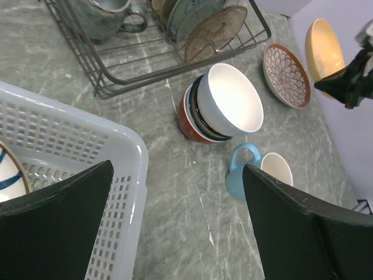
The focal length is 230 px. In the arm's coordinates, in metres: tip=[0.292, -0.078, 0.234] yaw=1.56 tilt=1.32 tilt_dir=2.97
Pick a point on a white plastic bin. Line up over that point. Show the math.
White plastic bin: at (70, 151)
Going straight down, the gripper lands at: (116, 196)
Offset right in the image ≈ -0.056 m
Offset up in the image ≈ 0.056 m
Image right, in the arm's axes = (cos(yaw), sin(yaw)) = (cos(1.56), sin(1.56)) = (0.011, 1.000)
Image up, in the arm's axes = (-sin(yaw), cos(yaw)) = (-1.000, 0.011)
Move = offset right × image right + offset up × image up = -0.056 × (0.011, 1.000) + 0.056 × (-1.000, 0.011) = (-0.057, -0.055) m
Target = tip + move = (0.292, -0.078) + (-0.057, -0.055) = (0.235, -0.133) m
Length of the move = √((-0.057)² + (-0.055)²) = 0.079 m
Lined up to begin with (within 0.02 m)? 0.079 ≥ 0.02, so no
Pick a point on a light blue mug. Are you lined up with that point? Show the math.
Light blue mug: at (236, 181)
Going straight down, the gripper lands at: (116, 196)
Offset right in the image ≈ 0.231 m
Offset up in the image ≈ 0.056 m
Image right, in the arm's axes = (cos(yaw), sin(yaw)) = (cos(1.56), sin(1.56)) = (0.011, 1.000)
Image up, in the arm's axes = (-sin(yaw), cos(yaw)) = (-1.000, 0.011)
Move = offset right × image right + offset up × image up = 0.231 × (0.011, 1.000) + 0.056 × (-1.000, 0.011) = (-0.053, 0.232) m
Target = tip + move = (0.292, -0.078) + (-0.053, 0.232) = (0.239, 0.154) m
Length of the move = √((-0.053)² + 0.232²) = 0.238 m
Lined up (within 0.02 m)? 0.238 ≥ 0.02, so no
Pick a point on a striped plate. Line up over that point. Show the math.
Striped plate: at (9, 175)
Going straight down, the gripper lands at: (116, 196)
Offset right in the image ≈ -0.109 m
Offset up in the image ≈ 0.016 m
Image right, in the arm's axes = (cos(yaw), sin(yaw)) = (cos(1.56), sin(1.56)) = (0.011, 1.000)
Image up, in the arm's axes = (-sin(yaw), cos(yaw)) = (-1.000, 0.011)
Move = offset right × image right + offset up × image up = -0.109 × (0.011, 1.000) + 0.016 × (-1.000, 0.011) = (-0.017, -0.109) m
Target = tip + move = (0.292, -0.078) + (-0.017, -0.109) = (0.275, -0.187) m
Length of the move = √((-0.017)² + (-0.109)²) = 0.110 m
Lined up to begin with (within 0.02 m)? 0.110 ≥ 0.02, so no
